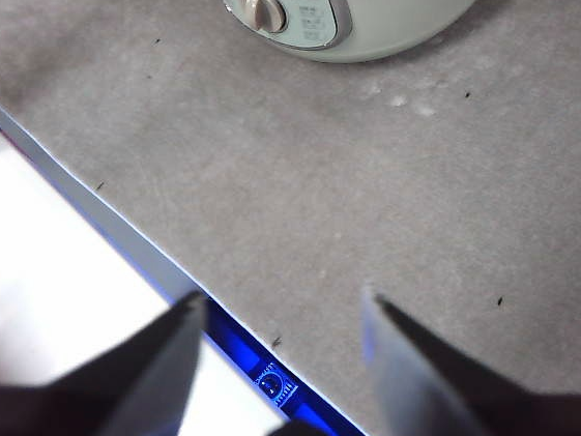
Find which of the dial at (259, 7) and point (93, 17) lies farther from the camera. Point (93, 17)
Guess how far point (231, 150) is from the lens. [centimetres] 40.9 cm
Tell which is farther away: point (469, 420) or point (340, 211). Point (340, 211)
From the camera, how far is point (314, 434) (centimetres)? 16.3 cm
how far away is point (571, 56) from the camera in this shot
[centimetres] 36.5 cm
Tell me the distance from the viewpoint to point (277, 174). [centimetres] 39.3 cm
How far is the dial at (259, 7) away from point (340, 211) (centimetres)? 16.3 cm
